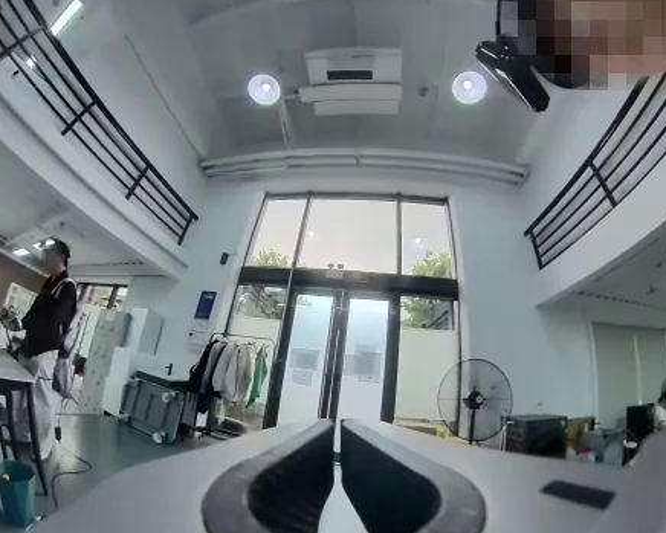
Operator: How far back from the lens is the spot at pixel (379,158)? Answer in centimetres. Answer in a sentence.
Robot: From where the picture was taken, the spot at pixel (379,158) is about 397 centimeters away.
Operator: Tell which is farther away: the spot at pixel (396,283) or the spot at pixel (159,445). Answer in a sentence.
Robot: Of the spot at pixel (396,283) and the spot at pixel (159,445), the one sitting further away is the spot at pixel (396,283).
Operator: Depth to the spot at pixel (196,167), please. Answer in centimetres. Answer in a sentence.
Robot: The estimated depth of the spot at pixel (196,167) from the camera is 424 centimeters.
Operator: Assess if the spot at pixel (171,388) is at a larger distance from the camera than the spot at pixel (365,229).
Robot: no
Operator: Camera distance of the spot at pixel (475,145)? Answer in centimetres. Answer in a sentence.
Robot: The camera depth at the spot at pixel (475,145) is 419 centimeters.
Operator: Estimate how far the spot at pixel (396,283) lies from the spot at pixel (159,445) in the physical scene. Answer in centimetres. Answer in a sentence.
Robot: The vector from the spot at pixel (159,445) to the spot at pixel (396,283) has a length of 386 centimeters.
